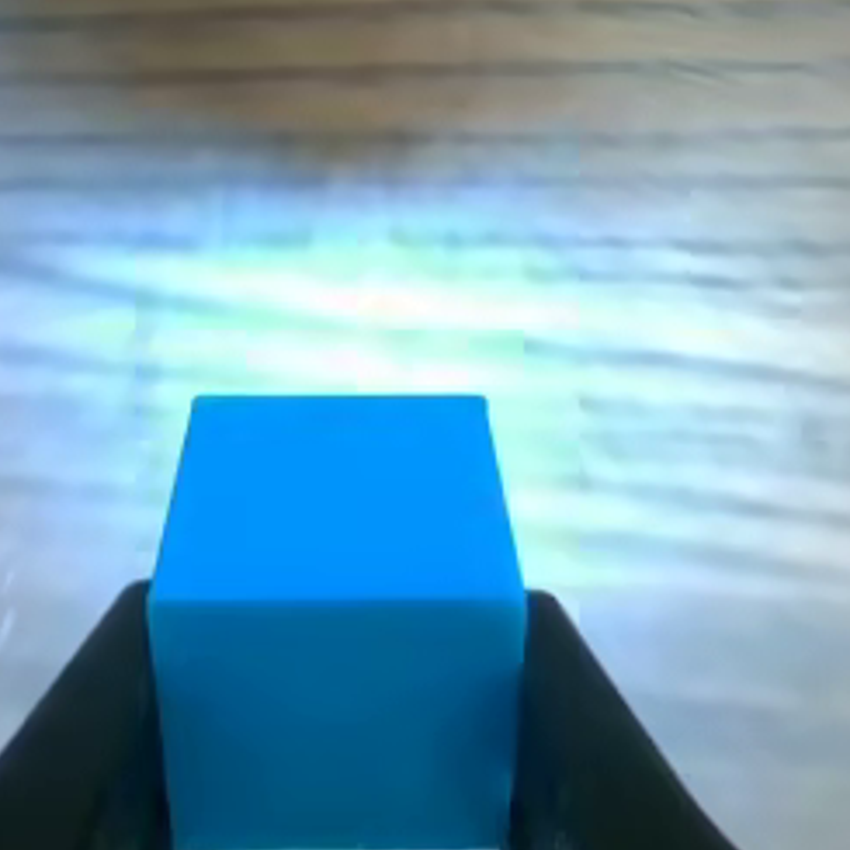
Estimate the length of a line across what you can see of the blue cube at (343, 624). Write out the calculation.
Actual span: about 2.6 cm
Edge pixels: (150, 624), (525, 624)
Apparent span = 525 - 150 = 375 px
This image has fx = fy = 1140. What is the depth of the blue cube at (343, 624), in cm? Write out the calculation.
Distance from the camera = focal length * actual span / apparent span = 1140 * 2.6 / 375 = 7.9 cm
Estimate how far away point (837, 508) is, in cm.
17.4
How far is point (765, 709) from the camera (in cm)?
18.9
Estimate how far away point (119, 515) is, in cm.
17.5
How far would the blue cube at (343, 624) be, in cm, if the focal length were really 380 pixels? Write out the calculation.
Distance from the camera = focal length * actual span / apparent span = 380 * 2.6 / 375 = 2.6 cm
